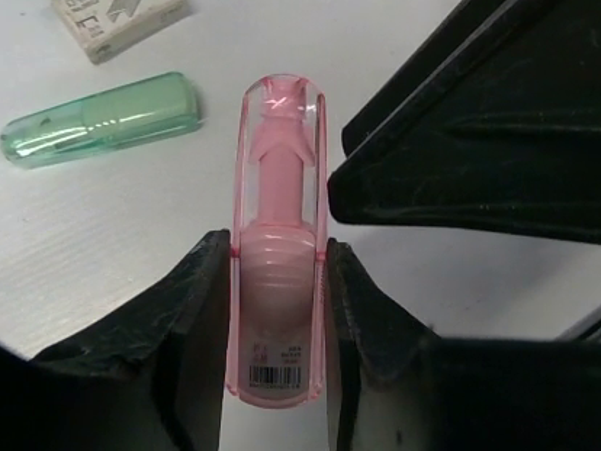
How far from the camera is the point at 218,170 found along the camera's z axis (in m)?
0.259

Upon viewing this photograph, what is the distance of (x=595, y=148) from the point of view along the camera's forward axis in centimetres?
11.9

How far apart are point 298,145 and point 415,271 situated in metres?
0.142

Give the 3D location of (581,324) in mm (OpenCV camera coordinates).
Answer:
(131, 46, 267)

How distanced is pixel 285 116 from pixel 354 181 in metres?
0.023

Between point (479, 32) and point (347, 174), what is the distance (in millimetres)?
43

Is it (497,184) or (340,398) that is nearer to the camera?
(340,398)

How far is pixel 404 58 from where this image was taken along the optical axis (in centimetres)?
28.4

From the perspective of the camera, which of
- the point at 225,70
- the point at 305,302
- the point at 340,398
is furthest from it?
the point at 225,70

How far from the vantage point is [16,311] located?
0.770ft

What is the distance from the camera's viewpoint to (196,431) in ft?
0.315

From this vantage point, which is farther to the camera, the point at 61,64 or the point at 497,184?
the point at 61,64

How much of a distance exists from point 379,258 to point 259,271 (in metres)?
0.124

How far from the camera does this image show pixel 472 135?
12.3 centimetres

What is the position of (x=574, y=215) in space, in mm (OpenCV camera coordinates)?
(59, -2, 123)

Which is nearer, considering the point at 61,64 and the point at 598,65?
the point at 598,65

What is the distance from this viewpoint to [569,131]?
114 mm

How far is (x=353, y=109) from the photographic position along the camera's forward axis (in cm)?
27.3

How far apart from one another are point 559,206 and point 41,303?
20.2 cm

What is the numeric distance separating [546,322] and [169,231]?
17.7 centimetres

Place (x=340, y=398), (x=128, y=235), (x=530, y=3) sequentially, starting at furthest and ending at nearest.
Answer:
(x=128, y=235) → (x=530, y=3) → (x=340, y=398)

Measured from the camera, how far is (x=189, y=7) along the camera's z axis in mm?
274

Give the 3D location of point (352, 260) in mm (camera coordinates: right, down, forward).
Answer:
(11, 7, 126)
